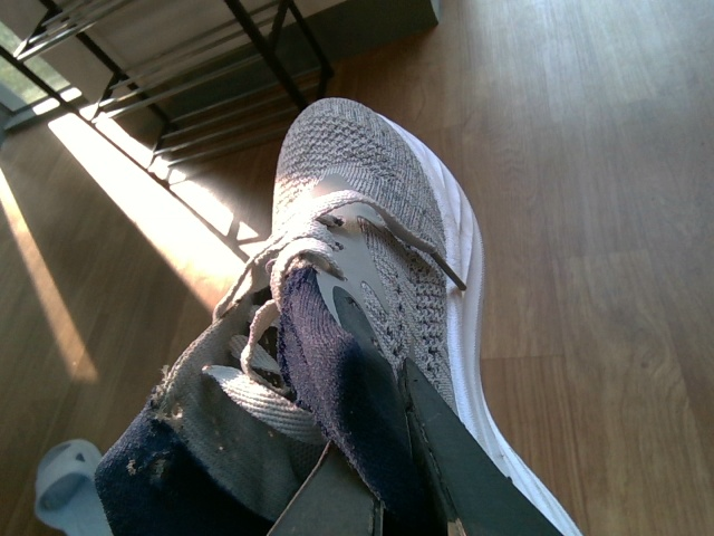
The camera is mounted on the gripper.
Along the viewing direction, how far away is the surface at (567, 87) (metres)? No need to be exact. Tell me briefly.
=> From the lens, the surface at (567, 87) is about 0.73 metres away.
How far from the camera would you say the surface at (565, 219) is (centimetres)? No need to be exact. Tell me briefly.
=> The camera sees the surface at (565, 219) at a depth of 62 centimetres.
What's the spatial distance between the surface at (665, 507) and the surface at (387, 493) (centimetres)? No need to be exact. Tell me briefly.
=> A string stretched from the surface at (665, 507) to the surface at (387, 493) would measure 51 centimetres.
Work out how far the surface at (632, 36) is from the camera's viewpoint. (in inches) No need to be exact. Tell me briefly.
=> The distance from the camera to the surface at (632, 36) is 29 inches.
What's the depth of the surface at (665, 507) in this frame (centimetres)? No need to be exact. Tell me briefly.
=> In this image, the depth of the surface at (665, 507) is roughly 43 centimetres.
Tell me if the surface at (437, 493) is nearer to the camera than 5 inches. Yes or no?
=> Yes.
